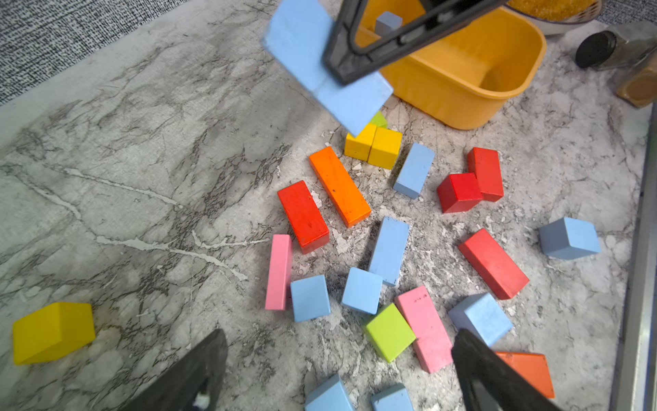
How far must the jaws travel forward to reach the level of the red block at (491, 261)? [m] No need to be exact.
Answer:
0.11 metres ahead.
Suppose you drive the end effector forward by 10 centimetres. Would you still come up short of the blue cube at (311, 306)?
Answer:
no
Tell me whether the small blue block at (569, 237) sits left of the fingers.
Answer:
no
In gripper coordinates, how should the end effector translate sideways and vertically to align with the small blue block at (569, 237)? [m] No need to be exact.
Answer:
Move 0.22 metres right and 0.03 metres down.
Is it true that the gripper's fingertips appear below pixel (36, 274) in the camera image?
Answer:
Yes.
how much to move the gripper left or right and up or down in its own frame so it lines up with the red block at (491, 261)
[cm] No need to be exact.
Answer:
It's 15 centimetres right and 5 centimetres down.
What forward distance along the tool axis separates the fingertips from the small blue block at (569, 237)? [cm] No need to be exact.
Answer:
About 12 centimetres.
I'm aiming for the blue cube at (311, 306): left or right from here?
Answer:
Left, I think.
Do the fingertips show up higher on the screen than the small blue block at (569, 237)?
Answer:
No.
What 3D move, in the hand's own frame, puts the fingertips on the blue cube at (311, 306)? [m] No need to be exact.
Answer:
Shift 0.02 metres left, 0.06 metres down and 0.07 metres forward.
